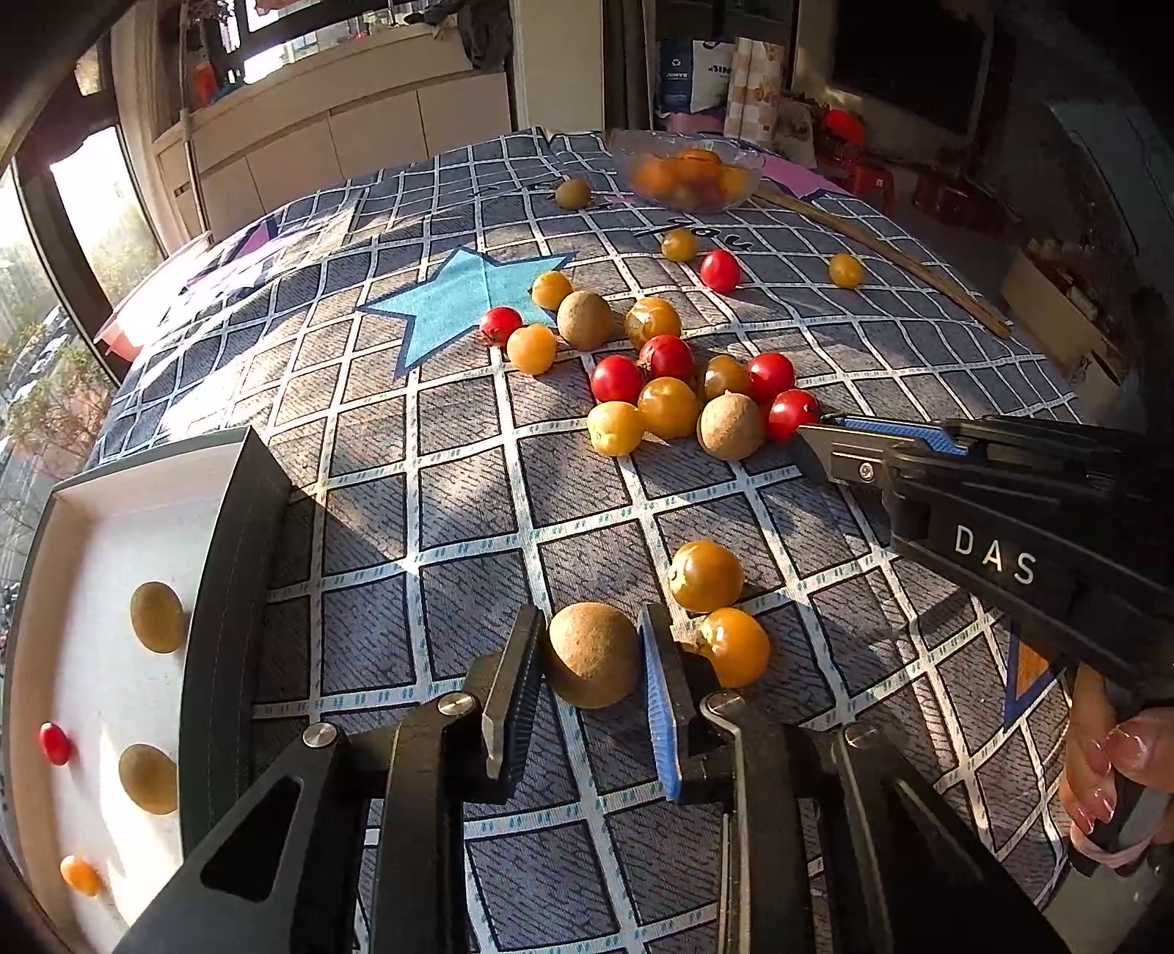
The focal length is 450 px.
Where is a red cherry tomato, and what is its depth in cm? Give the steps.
Location: (617, 379)
Edge pixels: (591, 378), (643, 380)
Apparent span = sqrt((643 - 591)^2 + (380 - 378)^2) = 52 px
Physical span: about 1.9 cm
Depth = focal length * physical span / apparent span = 450 * 1.9 / 52 = 16.4 cm
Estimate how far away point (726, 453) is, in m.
0.154
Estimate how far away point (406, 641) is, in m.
0.125
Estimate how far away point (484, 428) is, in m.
0.173
